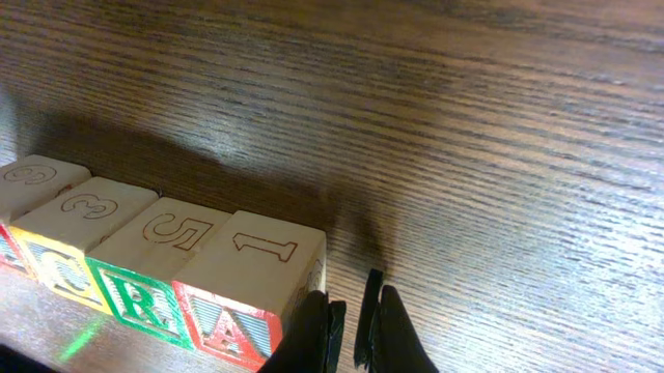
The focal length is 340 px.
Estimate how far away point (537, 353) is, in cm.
9.5
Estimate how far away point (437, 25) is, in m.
0.06
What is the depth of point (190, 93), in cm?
9.0
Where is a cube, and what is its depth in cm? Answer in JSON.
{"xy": [139, 258], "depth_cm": 9.1}
